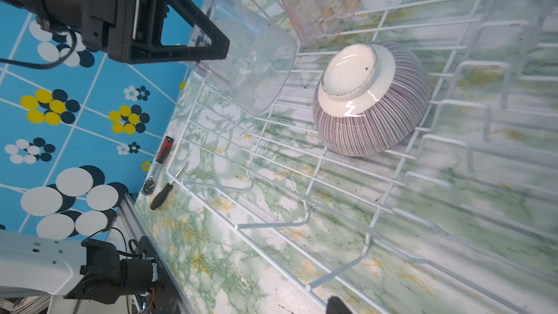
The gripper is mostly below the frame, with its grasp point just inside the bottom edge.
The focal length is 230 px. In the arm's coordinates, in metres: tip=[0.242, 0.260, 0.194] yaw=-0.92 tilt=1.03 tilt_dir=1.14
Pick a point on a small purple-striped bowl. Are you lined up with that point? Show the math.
Small purple-striped bowl: pixel (369, 102)
Spot straight below the gripper: (363, 291)
Offset right in the picture ~ 0.050 m
Offset up in the picture ~ 0.145 m
Picture right, in the arm's axes = (cos(yaw), sin(yaw)) = (cos(-0.92), sin(-0.92)) = (0.606, -0.796)
Picture up, in the arm's axes = (-sin(yaw), cos(yaw)) = (0.796, 0.606)
Move = offset right * picture right + offset up * picture up = 0.050 * (0.606, -0.796) + 0.145 * (0.796, 0.606) = (0.146, 0.048) m
New position = tip + move = (0.242, 0.260) + (0.146, 0.048) = (0.388, 0.308) m
Length of the move = sqrt(0.146**2 + 0.048**2) = 0.154 m
Lined up (within 0.02 m)? 0.154 >= 0.02, so no
